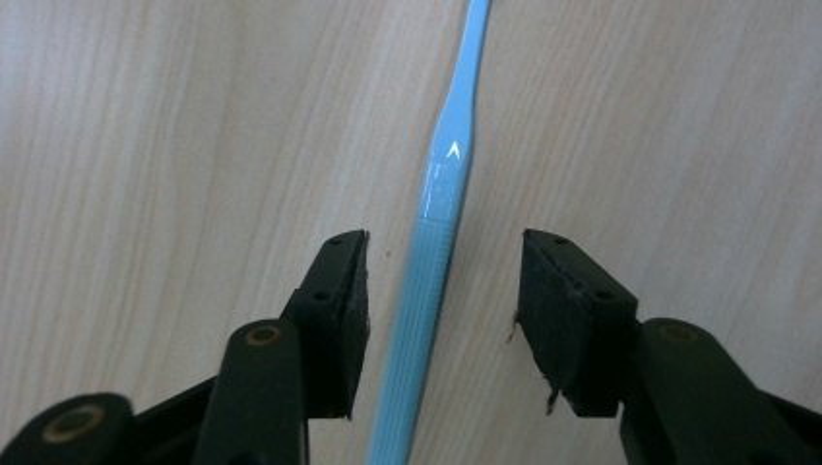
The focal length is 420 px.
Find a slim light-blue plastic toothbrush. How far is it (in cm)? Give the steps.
Pixel: (439, 223)
Opposite edges: (414, 229), (453, 237)
Span in the image = √((453 - 414)² + (237 - 229)²) = 40 px
Real span ≈ 1.3 cm
Depth = focal length × real span / span in the image = 420 × 1.3 / 40 = 13.7 cm
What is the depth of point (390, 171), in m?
0.14
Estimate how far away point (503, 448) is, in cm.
13.6
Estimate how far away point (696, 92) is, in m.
0.12
